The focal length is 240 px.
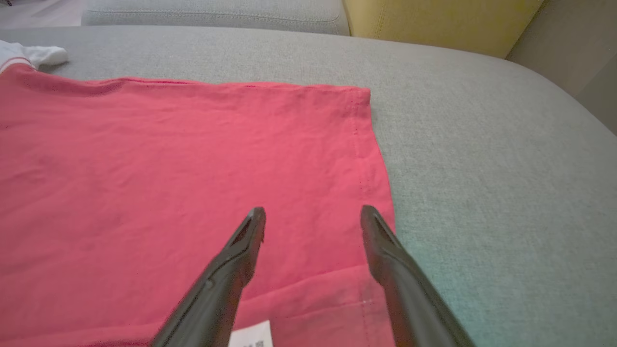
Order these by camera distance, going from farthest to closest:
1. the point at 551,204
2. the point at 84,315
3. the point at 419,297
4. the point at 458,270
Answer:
1. the point at 551,204
2. the point at 458,270
3. the point at 84,315
4. the point at 419,297

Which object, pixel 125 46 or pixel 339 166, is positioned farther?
pixel 125 46

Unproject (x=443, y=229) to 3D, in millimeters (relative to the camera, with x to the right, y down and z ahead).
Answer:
(83, 22, 145)

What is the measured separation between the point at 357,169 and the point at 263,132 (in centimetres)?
7.3

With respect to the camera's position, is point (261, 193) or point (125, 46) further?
point (125, 46)

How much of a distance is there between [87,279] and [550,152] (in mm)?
343

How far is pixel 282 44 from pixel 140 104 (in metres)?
0.167

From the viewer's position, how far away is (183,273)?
0.118 m

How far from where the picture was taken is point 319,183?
15.1 cm

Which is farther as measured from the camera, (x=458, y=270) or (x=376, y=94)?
(x=376, y=94)

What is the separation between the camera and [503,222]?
0.152 m

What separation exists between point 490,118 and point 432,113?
6.1 cm

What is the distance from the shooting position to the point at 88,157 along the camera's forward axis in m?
0.149

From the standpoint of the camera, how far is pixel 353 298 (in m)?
0.114

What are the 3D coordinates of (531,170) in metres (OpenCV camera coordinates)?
(0.177, -0.018, 0.184)

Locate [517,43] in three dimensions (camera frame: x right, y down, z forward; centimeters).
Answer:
(41.4, -29.6, 44.8)

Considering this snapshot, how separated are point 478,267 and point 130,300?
0.184m

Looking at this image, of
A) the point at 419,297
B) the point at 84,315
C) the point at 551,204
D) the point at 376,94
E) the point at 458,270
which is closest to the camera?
the point at 419,297

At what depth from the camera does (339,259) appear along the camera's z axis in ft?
0.409

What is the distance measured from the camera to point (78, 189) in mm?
136

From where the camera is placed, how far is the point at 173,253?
4.82 inches

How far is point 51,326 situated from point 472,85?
0.380 metres

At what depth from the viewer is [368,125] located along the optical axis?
0.612 feet
